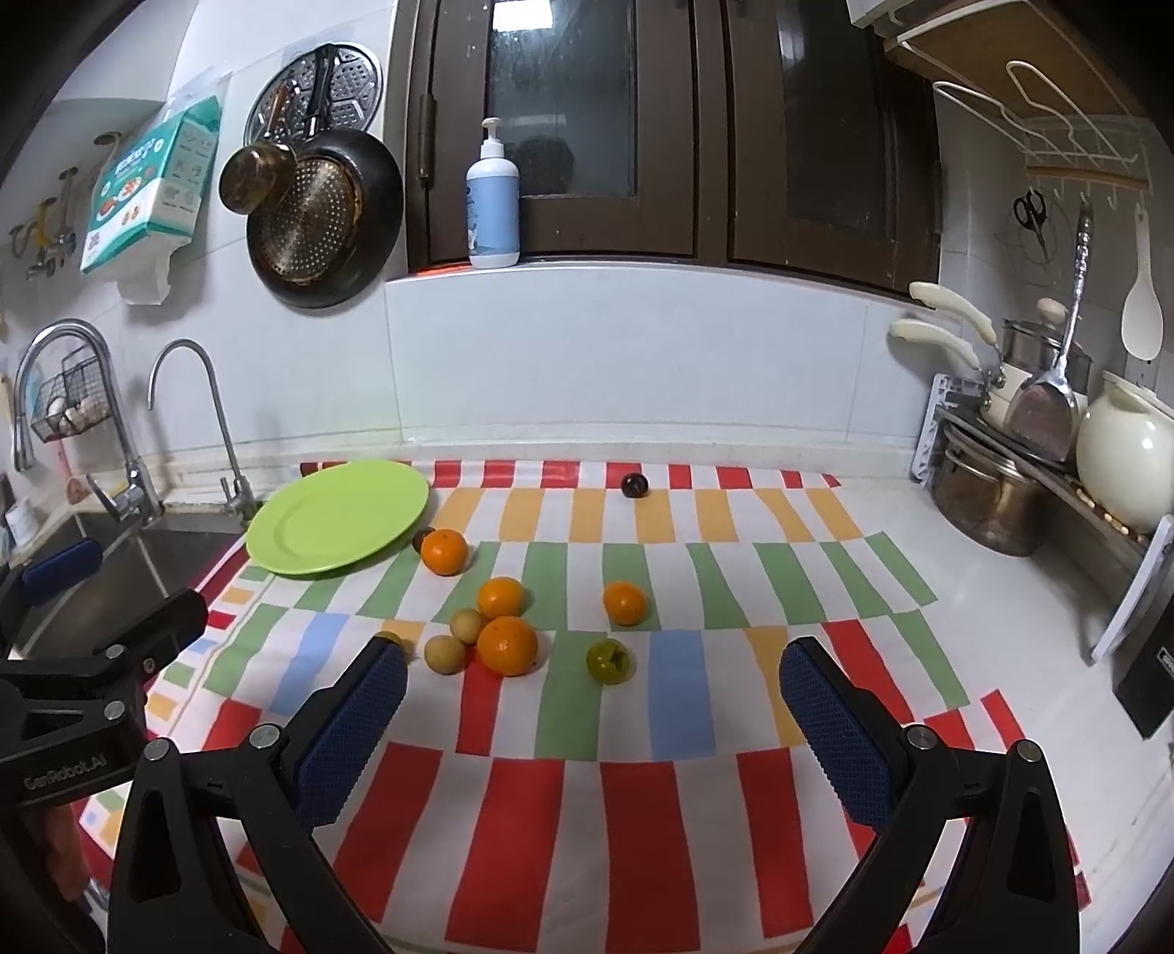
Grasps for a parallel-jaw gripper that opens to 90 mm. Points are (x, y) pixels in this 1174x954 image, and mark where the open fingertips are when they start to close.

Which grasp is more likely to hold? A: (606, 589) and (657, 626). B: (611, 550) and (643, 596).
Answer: A

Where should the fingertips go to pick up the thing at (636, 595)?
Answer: [[593, 639], [655, 591]]

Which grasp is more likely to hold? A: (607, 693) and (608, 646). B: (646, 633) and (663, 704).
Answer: A

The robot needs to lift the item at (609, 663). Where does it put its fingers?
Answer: [[561, 667], [654, 667]]

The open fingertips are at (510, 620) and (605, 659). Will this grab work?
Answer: No

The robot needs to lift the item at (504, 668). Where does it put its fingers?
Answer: [[464, 640], [557, 684]]

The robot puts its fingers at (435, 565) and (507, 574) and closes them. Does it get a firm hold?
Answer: No

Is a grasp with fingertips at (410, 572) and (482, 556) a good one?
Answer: Yes

